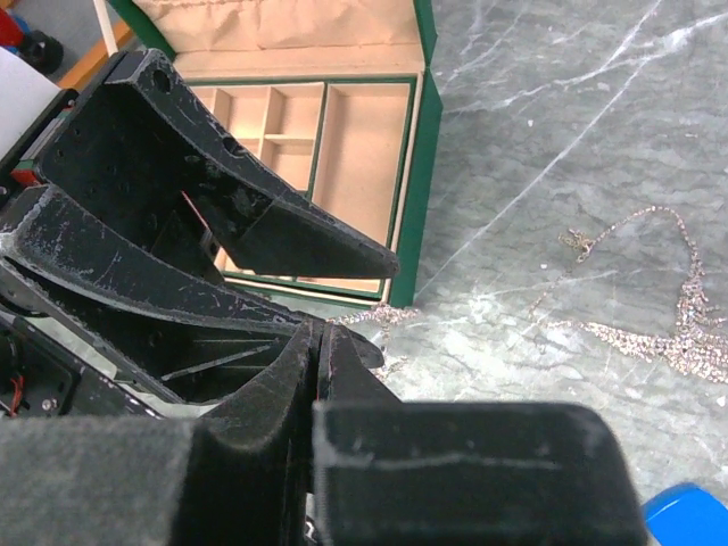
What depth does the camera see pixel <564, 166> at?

Looks like 36.1 centimeters.

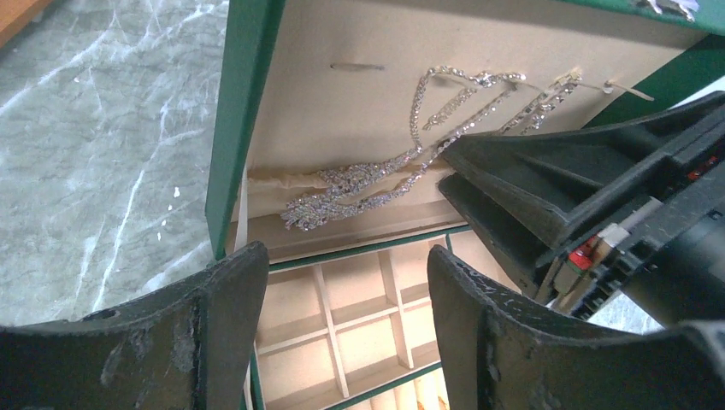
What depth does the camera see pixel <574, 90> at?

Looks like 17.8 centimeters.

